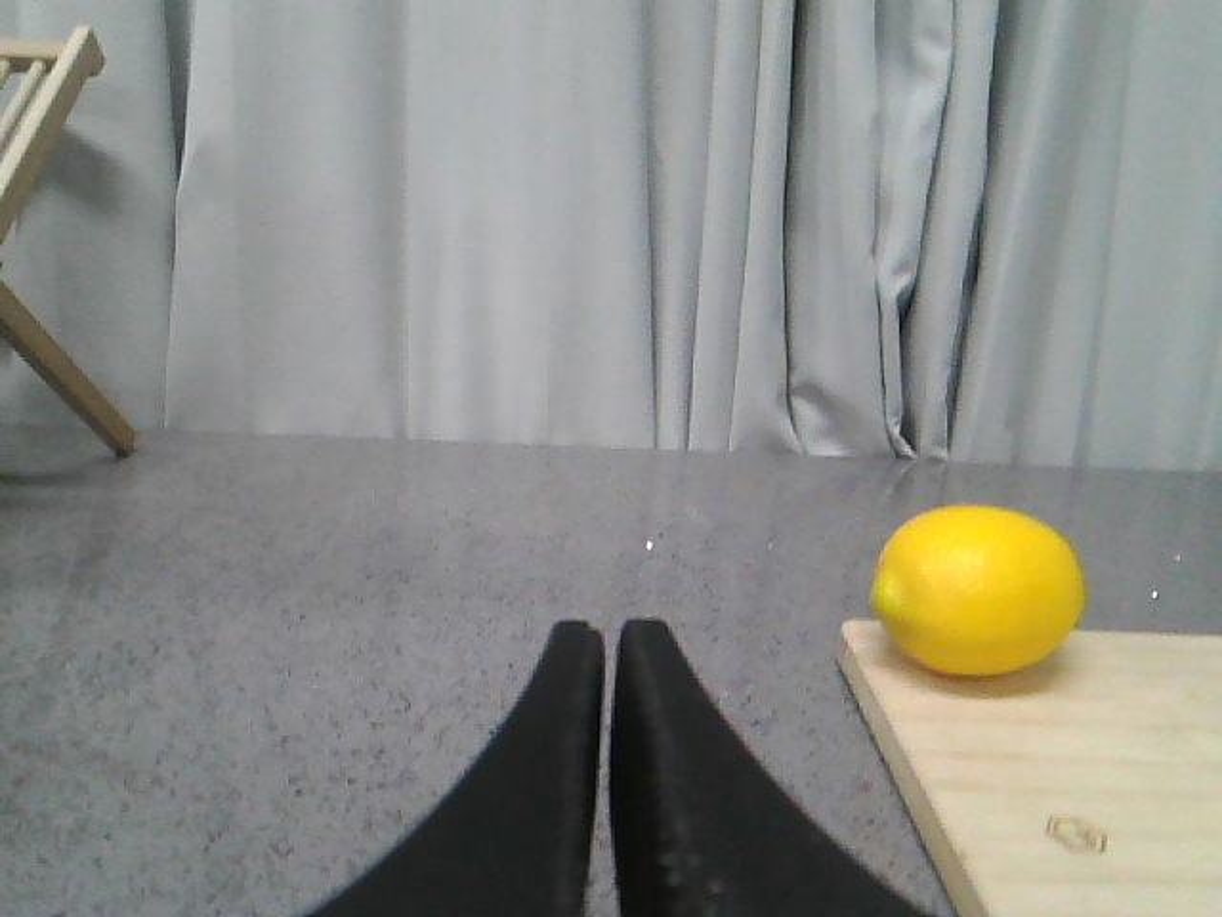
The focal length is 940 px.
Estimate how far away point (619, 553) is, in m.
0.54
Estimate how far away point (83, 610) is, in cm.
44.1
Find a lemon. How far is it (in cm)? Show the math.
Location: (978, 593)
Edge pixels: (873, 589), (1085, 589)
Span in the image = 1085 - 873 = 212 px
Physical span ≈ 8.0 cm
Distance = focal length · physical span / span in the image = 940 · 8.0 / 212 = 35.5 cm
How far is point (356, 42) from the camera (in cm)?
66.7
